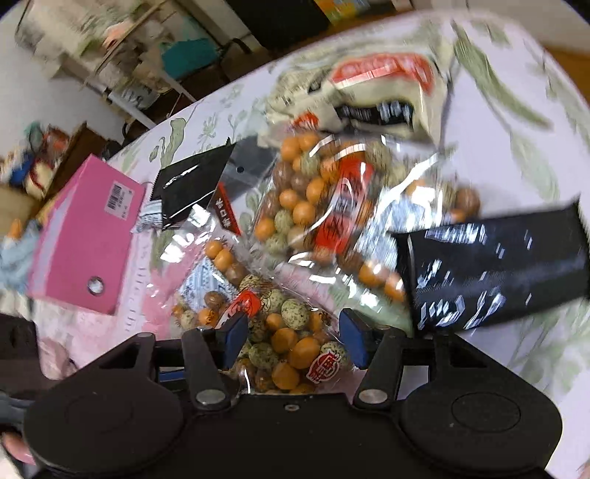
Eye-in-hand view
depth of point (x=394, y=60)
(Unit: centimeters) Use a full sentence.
Point (x=394, y=60) has a depth from the camera of 14.2 cm.
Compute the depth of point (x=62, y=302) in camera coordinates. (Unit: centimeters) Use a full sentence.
Point (x=62, y=302) appears at a camera distance of 25.5 cm.
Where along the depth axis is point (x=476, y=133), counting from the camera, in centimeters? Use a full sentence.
The distance from the camera to point (x=476, y=133) is 14.7 cm.
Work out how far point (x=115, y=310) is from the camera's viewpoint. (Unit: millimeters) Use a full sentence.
The camera sees point (x=115, y=310) at a depth of 319 mm.
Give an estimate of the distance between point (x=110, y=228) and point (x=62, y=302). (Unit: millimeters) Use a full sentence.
The estimated distance from point (x=62, y=302) to point (x=110, y=228) is 125 mm.
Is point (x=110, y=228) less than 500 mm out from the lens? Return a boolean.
true
